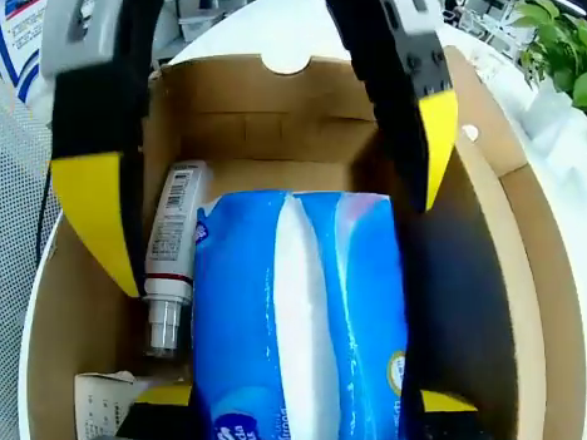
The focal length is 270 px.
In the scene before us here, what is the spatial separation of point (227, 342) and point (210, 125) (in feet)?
0.47

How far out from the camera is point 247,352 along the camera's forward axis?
0.250 feet

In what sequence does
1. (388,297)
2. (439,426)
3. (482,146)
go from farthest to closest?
(482,146), (388,297), (439,426)

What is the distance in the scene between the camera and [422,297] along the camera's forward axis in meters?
0.11

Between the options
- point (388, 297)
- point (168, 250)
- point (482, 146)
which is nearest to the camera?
point (388, 297)

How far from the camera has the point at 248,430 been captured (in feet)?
0.20

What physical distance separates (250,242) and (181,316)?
57mm

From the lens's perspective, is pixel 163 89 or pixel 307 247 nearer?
pixel 307 247

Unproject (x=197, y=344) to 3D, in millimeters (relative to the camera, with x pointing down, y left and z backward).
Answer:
(45, 37, -87)

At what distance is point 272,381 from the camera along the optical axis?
0.07 m

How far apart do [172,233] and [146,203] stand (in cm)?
2.5

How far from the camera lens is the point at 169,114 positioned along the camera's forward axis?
0.505 ft

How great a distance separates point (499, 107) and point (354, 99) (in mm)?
124

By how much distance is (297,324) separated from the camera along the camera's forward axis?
0.08 m

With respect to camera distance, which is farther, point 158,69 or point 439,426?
point 158,69

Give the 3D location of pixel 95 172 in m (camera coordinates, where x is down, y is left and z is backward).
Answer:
(-0.014, 0.047, -0.050)

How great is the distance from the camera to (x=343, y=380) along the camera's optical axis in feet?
0.23

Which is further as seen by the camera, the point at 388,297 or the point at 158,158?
the point at 158,158

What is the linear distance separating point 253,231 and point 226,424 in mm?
72

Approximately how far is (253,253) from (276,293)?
0.062 feet

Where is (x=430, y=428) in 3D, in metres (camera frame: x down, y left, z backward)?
(0.062, -0.042, -0.053)

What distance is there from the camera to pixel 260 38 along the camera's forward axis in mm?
365

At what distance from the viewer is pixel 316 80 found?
143 millimetres
